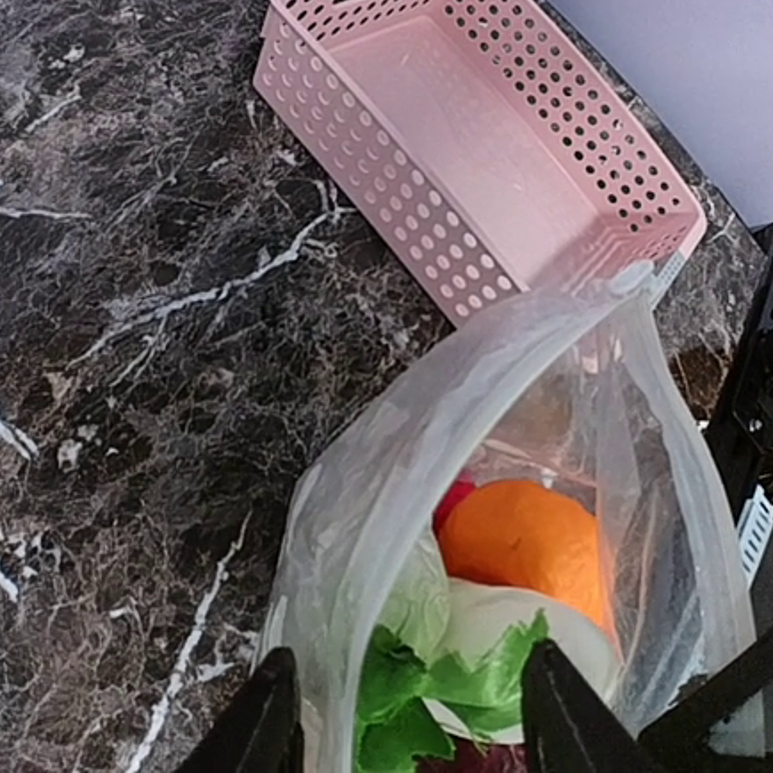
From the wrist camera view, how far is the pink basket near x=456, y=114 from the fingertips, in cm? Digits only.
42.6

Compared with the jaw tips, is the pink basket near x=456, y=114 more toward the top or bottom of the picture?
top

